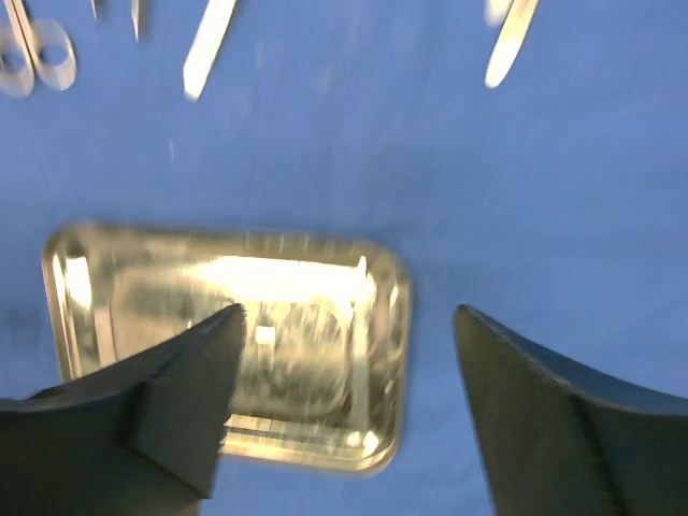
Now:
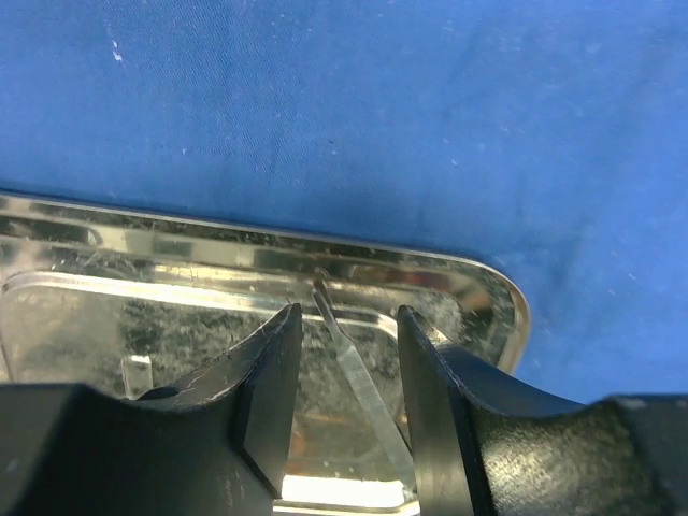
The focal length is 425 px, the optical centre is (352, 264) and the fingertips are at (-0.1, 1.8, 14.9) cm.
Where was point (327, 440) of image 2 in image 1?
[300, 392]
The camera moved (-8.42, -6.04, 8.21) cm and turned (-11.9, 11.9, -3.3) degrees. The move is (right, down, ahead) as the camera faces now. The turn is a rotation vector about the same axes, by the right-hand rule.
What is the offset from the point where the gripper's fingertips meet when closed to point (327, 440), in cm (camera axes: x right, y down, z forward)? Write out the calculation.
In image 1: (300, 392)
Lens distortion: small
Corrected for the turn = (300, 392) rotated by (11.9, -11.9, 3.3) degrees = (205, 298)
Disparity in y = 298 - 440 = -142 px
Pixels from centre = 298 - 264 = 34 px
Depth = (focal length × move down - pixels from centre × move ahead) / disparity = (425 × (-6.04) - 34 × 8.21) / (-142) = (-2567 - 279.14) / (-142) = -2846.14 / (-142) = 20.0 cm
Right of the camera = (x - centre x) × depth / focal length = (327 - 352) × 20.0 / 425 = -1.2 cm
Down from the camera = (y - centre y) × depth / focal length = (440 - 264) × 20.0 / 425 = 8.3 cm
From the fingertips = (right, down, depth) - fingertips = (-1.2, 8.3, 20.0) - (-0.1, 1.8, 14.9) = (-1.1, 6.5, 5.1) cm
Between the fingers? no
